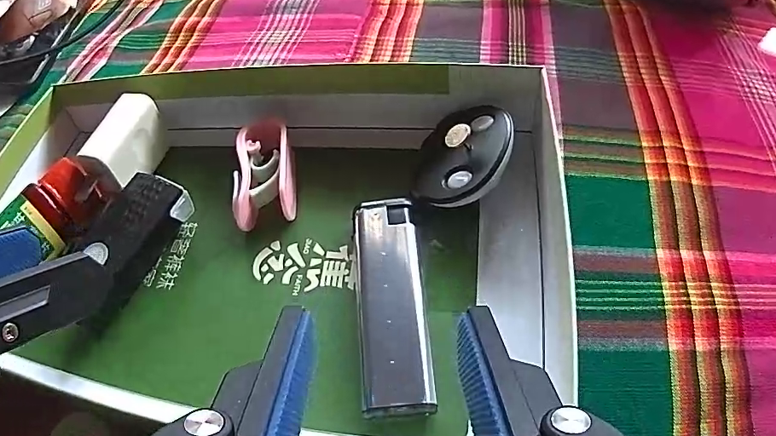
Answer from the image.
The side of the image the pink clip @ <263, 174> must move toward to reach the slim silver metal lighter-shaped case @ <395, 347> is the right.
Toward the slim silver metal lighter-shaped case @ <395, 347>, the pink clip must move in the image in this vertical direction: down.
